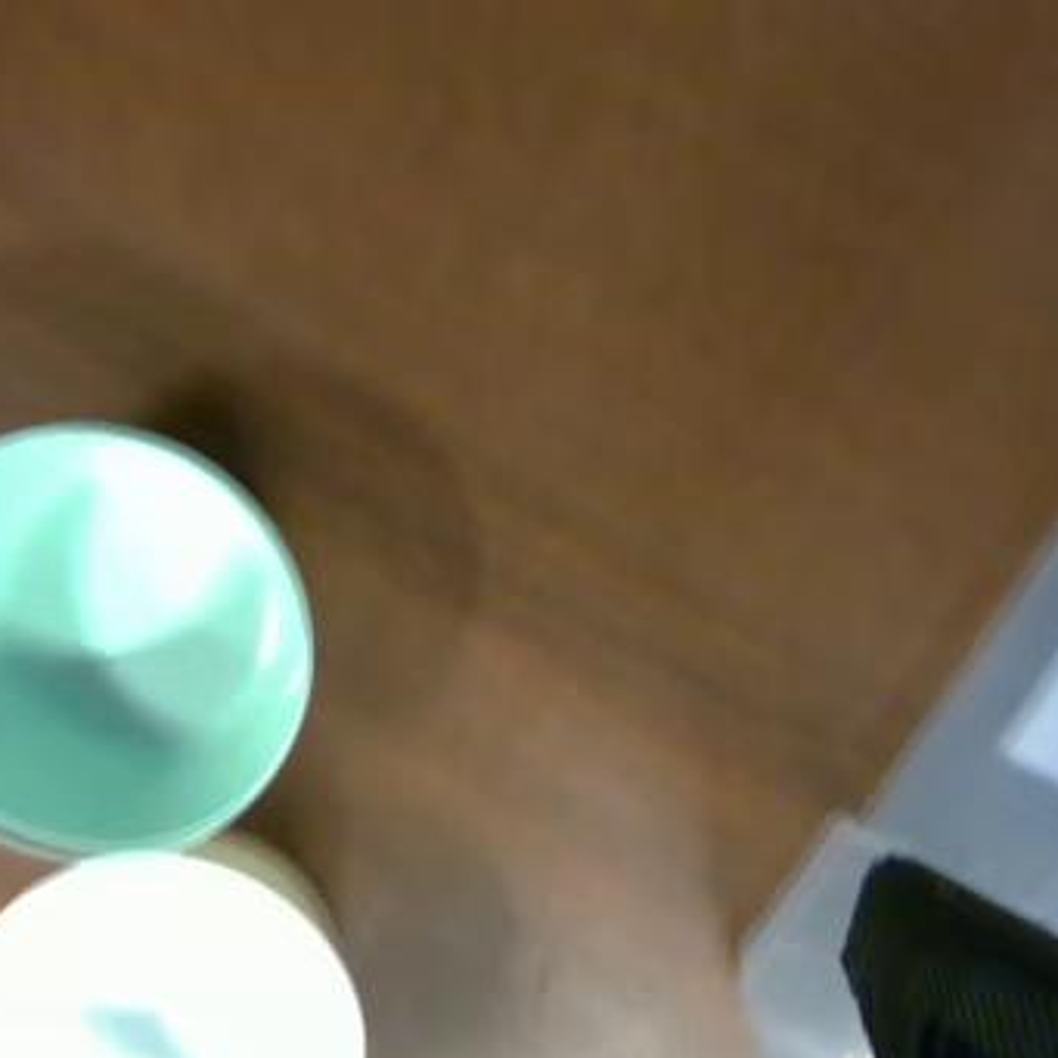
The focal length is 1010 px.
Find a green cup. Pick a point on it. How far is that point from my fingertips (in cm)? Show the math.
Where the fingertips would meet: pixel (371, 918), depth ≈ 9.5 cm
Green cup: pixel (85, 587), depth ≈ 31.3 cm
Forward = object depth − fingertip depth = 31.3 − 9.5 = 21.8 cm
Right of the fingertips ≈ -9.1 cm
Down from the fingertips ≈ -2.6 cm
Straight-line distance = √(forward² + right² + down²) = √(21.8² + (-9.1)² + (-2.6)²) = 23.8 cm
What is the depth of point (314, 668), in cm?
31.7
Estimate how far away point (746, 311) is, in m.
0.291
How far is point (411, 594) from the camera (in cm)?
31.1
